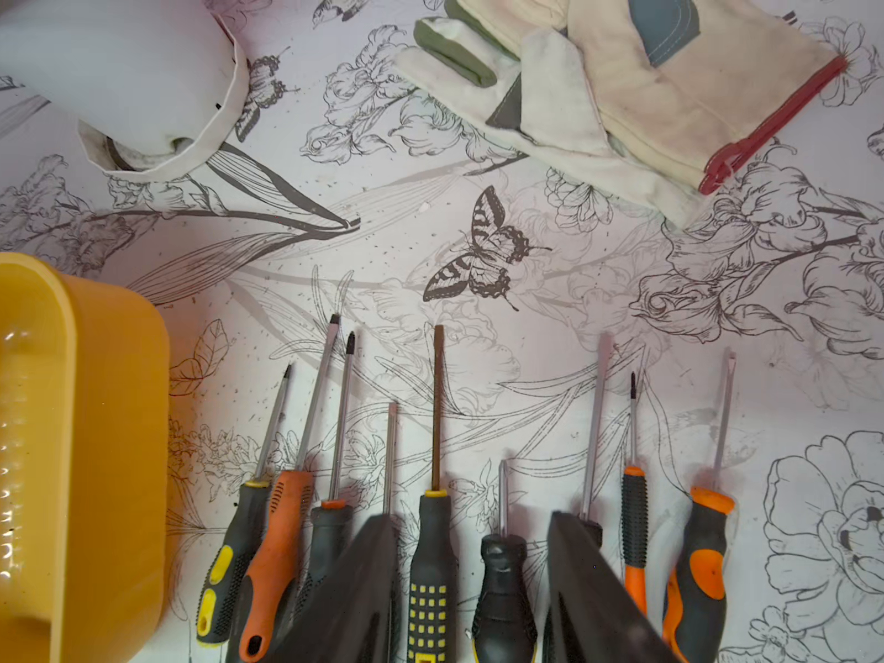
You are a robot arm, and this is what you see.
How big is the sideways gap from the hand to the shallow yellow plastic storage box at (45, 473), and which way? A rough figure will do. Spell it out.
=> Left by thirty centimetres
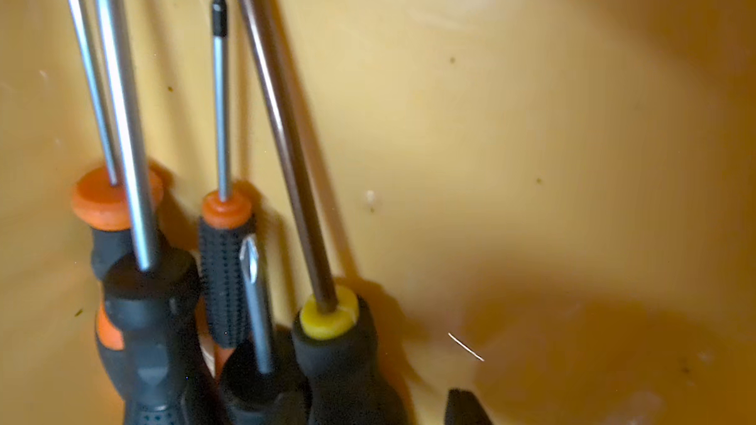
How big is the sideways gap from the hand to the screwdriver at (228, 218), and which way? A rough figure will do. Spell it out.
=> Left by three centimetres
